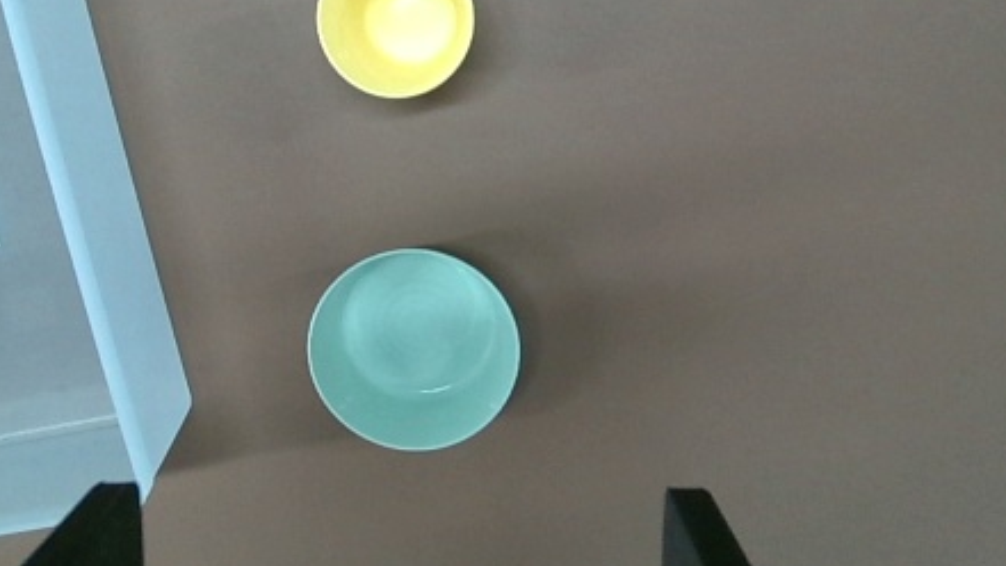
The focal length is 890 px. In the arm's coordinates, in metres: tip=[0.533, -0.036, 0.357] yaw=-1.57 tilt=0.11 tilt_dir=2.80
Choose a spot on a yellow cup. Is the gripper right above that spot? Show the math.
Yellow cup: pixel (393, 19)
Going straight down, the gripper lands at: (468, 154)
Error right in the image ≈ -0.041 m
Error up in the image ≈ 0.080 m
Image right, in the arm's axes = (cos(yaw), sin(yaw)) = (cos(-1.57), sin(-1.57)) = (0.001, -1.000)
Image up, in the arm's axes = (-sin(yaw), cos(yaw)) = (1.000, 0.001)
Move = error right × image right + error up × image up = -0.041 × (0.001, -1.000) + 0.080 × (1.000, 0.001) = (0.080, 0.041) m
Target = tip + move = (0.533, -0.036) + (0.080, 0.041) = (0.613, 0.005) m
Length of the move = √(0.080² + 0.041²) = 0.090 m
Lined up (within 0.02 m)? 0.090 ≥ 0.02, so no
